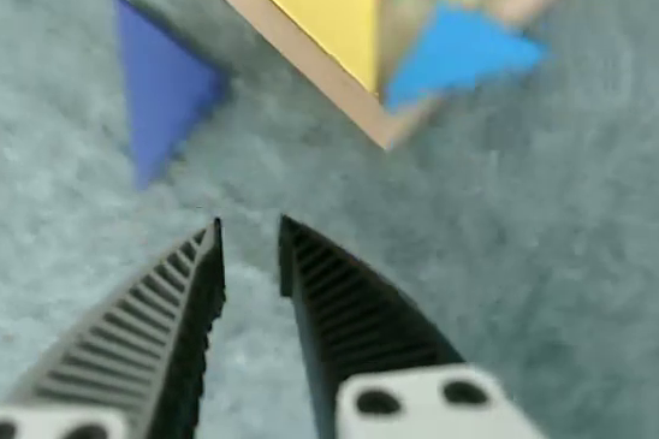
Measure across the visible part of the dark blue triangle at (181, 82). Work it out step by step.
Real size ≈ 3.4 cm
Edges: (125, 90), (229, 77)
Size in the image = sqrt((229 - 125)^2 + (90 - 77)^2) = 105 px
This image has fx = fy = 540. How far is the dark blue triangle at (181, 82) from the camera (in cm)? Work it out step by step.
Distance from the camera = focal length * real size / size in the image = 540 * 3.4 / 105 = 17.5 cm
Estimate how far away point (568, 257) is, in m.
0.163
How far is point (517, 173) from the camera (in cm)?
16.3
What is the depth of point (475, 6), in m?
0.162
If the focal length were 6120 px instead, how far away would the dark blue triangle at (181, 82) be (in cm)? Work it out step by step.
Distance from the camera = focal length * real size / size in the image = 6120 * 3.4 / 105 = 198.2 cm
